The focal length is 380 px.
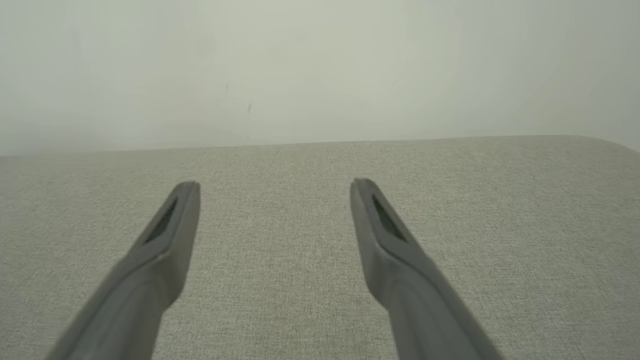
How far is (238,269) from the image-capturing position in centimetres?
28.8

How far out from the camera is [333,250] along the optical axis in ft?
0.991

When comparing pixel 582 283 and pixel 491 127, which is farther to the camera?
pixel 491 127

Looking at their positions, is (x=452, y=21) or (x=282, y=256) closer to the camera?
(x=282, y=256)

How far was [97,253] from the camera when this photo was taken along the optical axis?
0.306 meters

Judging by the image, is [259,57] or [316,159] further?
[259,57]

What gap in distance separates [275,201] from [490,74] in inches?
16.61

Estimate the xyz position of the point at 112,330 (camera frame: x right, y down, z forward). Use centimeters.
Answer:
(-3.7, 2.7, 6.5)

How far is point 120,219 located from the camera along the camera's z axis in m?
0.344

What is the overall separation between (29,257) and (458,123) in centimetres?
59.8

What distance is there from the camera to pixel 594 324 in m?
0.246

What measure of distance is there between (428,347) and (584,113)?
27.31 inches

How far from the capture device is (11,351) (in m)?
0.232

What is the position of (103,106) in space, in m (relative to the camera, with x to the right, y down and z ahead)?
(-0.378, -0.129, 0.630)

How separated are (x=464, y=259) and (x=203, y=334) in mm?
195

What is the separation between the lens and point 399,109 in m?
0.625

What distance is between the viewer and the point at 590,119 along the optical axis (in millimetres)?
625

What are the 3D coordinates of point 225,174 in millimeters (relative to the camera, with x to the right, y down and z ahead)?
(-105, -7, 416)

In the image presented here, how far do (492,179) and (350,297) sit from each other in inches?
8.41

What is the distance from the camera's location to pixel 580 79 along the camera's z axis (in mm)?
598

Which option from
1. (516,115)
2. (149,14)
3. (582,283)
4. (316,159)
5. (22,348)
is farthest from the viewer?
(516,115)

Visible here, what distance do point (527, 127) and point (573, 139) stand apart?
0.132 metres

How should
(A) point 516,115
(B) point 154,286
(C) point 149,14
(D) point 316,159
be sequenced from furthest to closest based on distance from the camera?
(A) point 516,115 → (C) point 149,14 → (D) point 316,159 → (B) point 154,286
